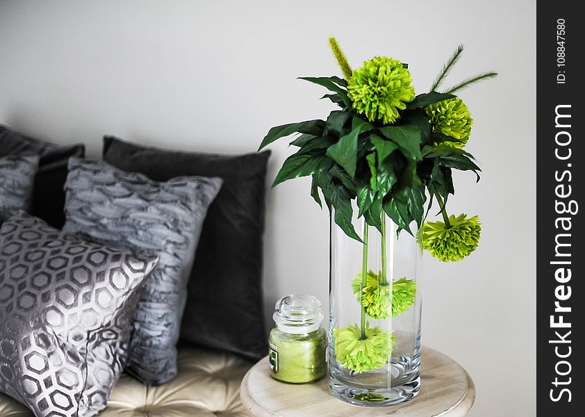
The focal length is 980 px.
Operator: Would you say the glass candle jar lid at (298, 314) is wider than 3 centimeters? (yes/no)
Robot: yes
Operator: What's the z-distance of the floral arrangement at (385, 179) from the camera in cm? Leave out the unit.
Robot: 128
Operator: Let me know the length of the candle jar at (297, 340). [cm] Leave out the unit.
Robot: 13
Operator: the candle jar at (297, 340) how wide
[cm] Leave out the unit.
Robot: 8
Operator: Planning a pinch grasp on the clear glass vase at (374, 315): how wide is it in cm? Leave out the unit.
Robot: 12
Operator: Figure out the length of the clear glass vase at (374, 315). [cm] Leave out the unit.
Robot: 27
